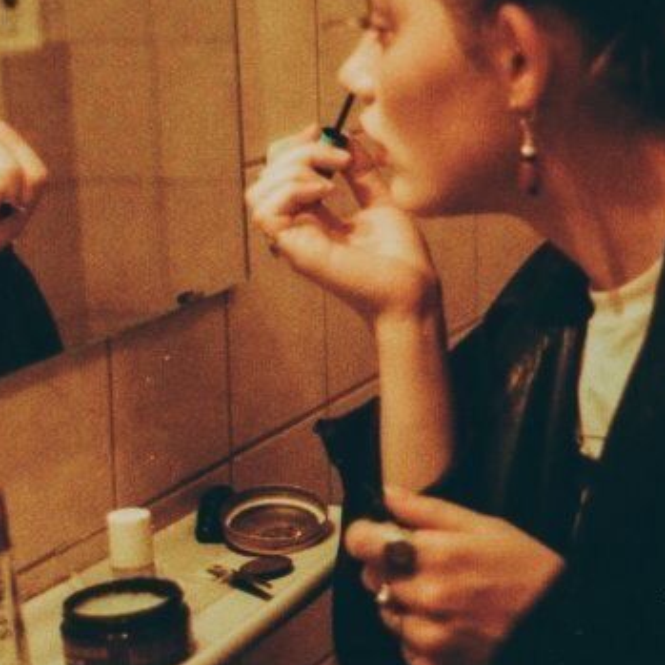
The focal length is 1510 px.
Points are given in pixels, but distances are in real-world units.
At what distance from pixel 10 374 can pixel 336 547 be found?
314 millimetres

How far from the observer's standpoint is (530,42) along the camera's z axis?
1067 millimetres

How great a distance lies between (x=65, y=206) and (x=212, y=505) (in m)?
0.29

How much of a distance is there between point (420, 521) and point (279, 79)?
481 millimetres

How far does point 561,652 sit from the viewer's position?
1.06 metres

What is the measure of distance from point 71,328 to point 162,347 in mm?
118

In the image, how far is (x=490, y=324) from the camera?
1.27 m

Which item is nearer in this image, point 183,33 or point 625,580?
point 625,580

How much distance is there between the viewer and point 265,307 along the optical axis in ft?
4.57

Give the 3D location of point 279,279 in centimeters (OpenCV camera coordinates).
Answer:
(-5, -5, 141)

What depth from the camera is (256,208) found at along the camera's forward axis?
4.06ft

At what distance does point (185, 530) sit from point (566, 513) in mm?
326

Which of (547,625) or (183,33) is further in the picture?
(183,33)

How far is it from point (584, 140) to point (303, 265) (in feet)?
0.82

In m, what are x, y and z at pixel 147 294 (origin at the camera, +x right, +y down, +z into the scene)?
(-0.15, -0.03, 1.25)

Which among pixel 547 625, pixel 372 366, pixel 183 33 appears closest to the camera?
pixel 547 625

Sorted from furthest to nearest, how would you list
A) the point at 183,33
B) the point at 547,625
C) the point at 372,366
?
the point at 372,366
the point at 183,33
the point at 547,625

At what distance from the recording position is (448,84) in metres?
1.10

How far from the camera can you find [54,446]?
1172 mm

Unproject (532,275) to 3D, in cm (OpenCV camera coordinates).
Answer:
(16, -5, 125)

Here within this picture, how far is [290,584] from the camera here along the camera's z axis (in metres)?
1.20

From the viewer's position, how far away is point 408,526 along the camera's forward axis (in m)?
1.09
